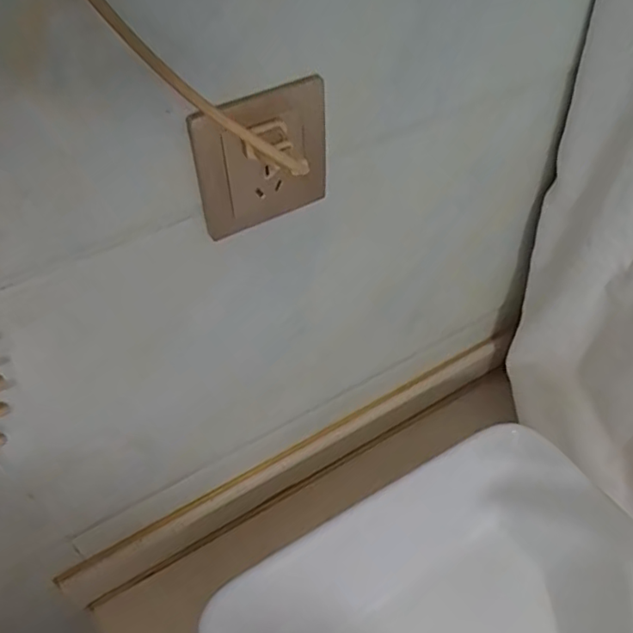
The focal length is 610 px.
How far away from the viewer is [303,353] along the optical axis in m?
0.555

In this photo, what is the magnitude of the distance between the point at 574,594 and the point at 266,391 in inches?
13.28

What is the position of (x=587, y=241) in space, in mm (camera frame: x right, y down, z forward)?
(237, -66, 534)

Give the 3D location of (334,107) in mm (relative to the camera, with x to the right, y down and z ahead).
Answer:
(12, -130, 381)

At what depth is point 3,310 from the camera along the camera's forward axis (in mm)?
355

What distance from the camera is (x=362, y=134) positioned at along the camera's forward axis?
1.334 feet

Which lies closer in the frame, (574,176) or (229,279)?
(229,279)

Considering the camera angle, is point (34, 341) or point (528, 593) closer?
point (34, 341)

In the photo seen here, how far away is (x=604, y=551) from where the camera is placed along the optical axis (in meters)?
0.558

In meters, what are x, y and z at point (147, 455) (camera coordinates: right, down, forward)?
(-0.145, 0.119, 0.524)

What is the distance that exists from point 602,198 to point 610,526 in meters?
0.297

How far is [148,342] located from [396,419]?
0.374 meters

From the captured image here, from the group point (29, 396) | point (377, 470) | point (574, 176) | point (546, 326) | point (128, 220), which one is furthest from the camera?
point (377, 470)

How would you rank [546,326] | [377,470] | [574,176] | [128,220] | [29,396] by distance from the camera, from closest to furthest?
[128,220]
[29,396]
[574,176]
[546,326]
[377,470]

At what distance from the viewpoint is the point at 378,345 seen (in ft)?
2.049

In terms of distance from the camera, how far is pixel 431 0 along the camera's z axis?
1.217ft

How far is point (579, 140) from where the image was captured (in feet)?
1.679

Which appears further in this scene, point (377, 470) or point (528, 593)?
point (377, 470)

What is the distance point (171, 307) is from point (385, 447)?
1.303ft

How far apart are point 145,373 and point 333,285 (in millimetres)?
165

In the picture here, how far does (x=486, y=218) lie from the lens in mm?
562

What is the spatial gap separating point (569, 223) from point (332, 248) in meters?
0.236

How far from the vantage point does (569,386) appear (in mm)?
668
